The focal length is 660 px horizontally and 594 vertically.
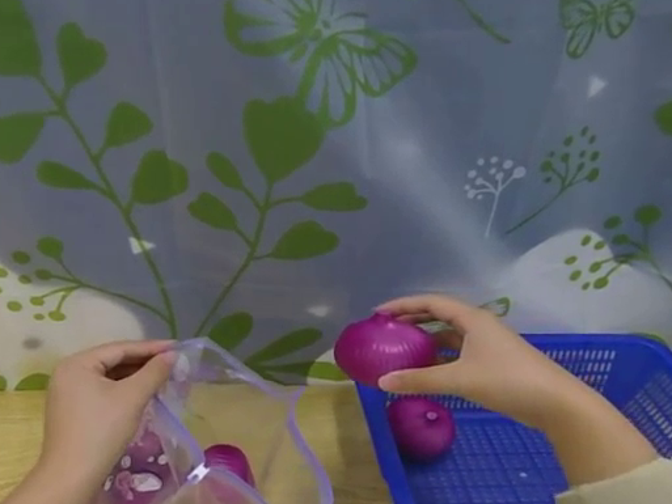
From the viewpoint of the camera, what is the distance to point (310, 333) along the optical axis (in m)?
0.715

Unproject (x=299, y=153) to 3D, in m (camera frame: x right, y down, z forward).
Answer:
(-0.031, -0.087, 0.544)

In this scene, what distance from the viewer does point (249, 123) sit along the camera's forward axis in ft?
1.716

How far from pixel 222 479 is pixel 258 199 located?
262 millimetres

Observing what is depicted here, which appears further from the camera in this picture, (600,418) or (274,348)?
(274,348)

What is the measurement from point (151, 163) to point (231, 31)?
141 mm

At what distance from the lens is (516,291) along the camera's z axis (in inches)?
28.44

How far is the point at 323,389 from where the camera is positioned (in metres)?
0.743

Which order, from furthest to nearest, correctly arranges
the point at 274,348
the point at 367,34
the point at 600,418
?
the point at 274,348 → the point at 367,34 → the point at 600,418

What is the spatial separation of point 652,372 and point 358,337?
1.316 feet

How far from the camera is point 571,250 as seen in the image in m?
0.729

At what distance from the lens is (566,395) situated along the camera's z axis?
0.438 meters

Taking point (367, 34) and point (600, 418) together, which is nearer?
point (600, 418)

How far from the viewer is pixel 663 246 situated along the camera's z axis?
726 mm

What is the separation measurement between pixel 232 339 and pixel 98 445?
31.1 centimetres

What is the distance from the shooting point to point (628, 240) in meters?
0.736

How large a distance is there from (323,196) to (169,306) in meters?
0.208

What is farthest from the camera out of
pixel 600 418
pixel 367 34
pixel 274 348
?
pixel 274 348

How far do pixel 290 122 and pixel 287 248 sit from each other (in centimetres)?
14.6

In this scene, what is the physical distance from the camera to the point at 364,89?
1.763ft

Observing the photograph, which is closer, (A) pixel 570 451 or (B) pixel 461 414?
(A) pixel 570 451

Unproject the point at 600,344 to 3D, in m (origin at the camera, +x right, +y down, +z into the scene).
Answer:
(0.293, 0.117, 0.776)

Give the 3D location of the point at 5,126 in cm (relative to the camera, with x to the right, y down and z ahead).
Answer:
(-26.3, -11.2, 51.1)
